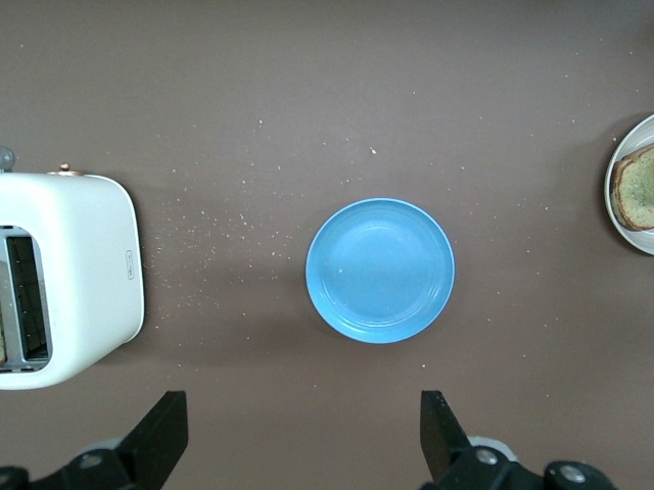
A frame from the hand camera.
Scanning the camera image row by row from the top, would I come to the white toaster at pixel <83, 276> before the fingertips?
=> Yes.
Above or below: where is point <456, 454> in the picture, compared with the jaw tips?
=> Point <456, 454> appears below the jaw tips in the picture.
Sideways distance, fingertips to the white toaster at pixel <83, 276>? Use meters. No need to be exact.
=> Approximately 0.25 m to the left.
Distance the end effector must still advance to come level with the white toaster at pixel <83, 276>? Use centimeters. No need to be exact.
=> 25 cm more.
